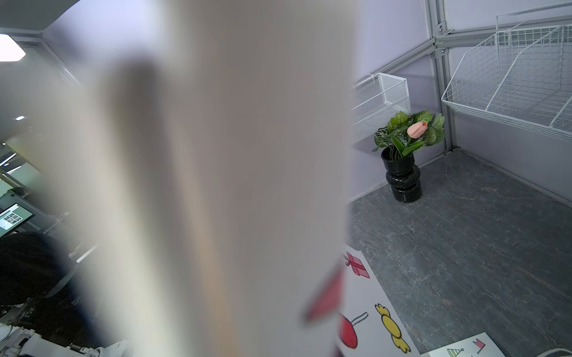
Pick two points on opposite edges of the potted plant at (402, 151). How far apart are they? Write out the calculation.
Physical span ≈ 23.6 cm
Edges: (390, 184), (418, 112)
Apparent span = √((418 - 390)² + (184 - 112)²) = 77 px
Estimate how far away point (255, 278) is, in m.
0.14
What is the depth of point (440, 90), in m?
0.70
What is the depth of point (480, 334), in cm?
39.5
